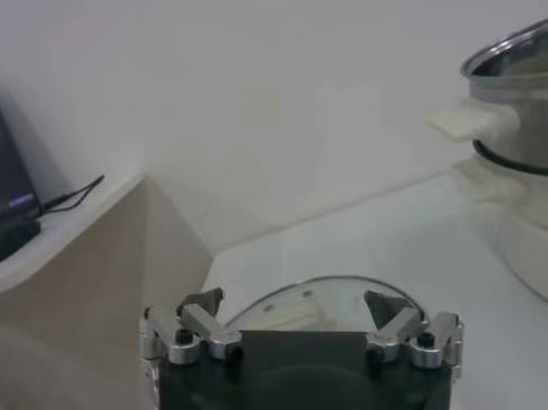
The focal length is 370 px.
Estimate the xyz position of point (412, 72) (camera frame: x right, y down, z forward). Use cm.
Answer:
(22.1, -21.0, 57.9)

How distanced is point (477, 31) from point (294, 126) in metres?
0.309

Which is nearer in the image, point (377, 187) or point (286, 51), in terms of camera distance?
point (286, 51)

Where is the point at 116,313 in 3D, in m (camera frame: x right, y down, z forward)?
(-0.346, 0.239, 0.809)

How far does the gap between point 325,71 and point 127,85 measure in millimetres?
334

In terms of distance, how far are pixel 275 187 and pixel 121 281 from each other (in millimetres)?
389

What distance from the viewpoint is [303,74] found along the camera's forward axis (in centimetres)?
59.6

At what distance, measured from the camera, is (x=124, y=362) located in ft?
2.839

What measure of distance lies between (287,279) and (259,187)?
20.1cm

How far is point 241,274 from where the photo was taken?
608mm

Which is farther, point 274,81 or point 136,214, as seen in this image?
point 136,214

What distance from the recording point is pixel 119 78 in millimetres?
624

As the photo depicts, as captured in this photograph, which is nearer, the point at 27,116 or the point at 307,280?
the point at 307,280

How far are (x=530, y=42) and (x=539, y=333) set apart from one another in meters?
0.284

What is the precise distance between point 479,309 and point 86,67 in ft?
2.214

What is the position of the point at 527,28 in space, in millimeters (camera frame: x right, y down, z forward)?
(262, -182, 371)

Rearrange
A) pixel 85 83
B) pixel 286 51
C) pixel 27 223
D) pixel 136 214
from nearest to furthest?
pixel 27 223, pixel 286 51, pixel 85 83, pixel 136 214

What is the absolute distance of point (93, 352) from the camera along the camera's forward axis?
85.7cm

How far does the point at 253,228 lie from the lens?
0.712 meters

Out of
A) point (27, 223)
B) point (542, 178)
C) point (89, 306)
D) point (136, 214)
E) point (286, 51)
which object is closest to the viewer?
point (542, 178)

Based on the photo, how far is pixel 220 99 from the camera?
24.55 inches

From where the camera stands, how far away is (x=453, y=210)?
531 millimetres

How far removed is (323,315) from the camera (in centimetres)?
36.9
